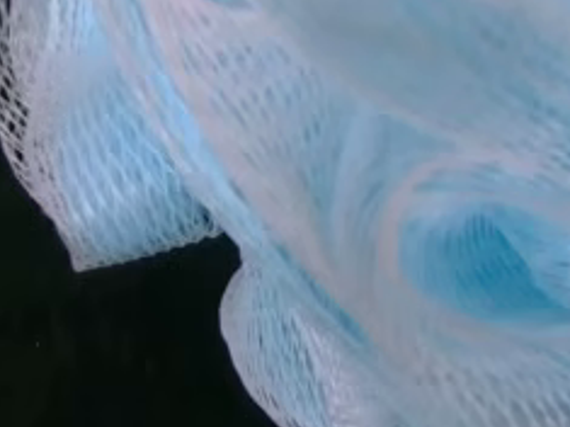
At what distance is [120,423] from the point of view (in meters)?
0.134

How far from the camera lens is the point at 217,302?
13.5cm

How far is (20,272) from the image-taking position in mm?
135

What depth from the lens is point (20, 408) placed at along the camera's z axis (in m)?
0.134

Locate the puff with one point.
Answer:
[505,158]

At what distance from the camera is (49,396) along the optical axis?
0.440ft

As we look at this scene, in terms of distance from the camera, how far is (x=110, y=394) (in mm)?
134

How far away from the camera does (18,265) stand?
0.135 meters
